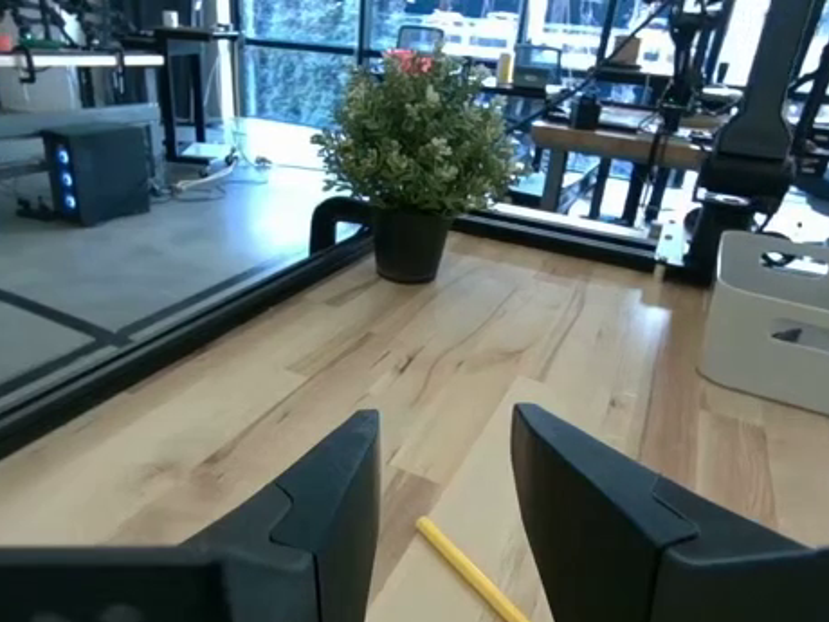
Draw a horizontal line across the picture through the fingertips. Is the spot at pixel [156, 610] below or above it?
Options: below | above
below

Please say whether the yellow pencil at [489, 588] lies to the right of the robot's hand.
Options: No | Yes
Yes

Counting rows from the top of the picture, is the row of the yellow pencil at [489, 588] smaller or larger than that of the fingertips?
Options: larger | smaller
larger

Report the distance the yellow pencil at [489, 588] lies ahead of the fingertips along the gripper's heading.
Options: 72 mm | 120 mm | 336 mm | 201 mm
120 mm

